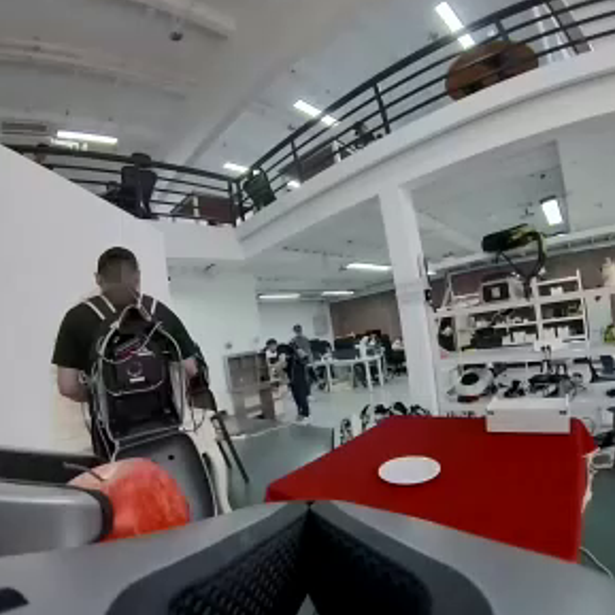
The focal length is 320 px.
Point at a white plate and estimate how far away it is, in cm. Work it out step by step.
Pixel: (407, 473)
Edge pixels: (377, 471), (439, 471)
Apparent size = 439 - 377 = 62 px
Physical size ≈ 15.7 cm
Distance = focal length × physical size / apparent size = 320 × 15.7 / 62 = 81.0 cm
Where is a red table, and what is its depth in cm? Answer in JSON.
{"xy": [503, 477], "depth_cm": 65.2}
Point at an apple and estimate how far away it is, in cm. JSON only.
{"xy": [124, 496], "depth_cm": 14.3}
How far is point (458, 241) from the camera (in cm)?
527.8
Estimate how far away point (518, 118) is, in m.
1.860
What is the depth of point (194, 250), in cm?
379.0
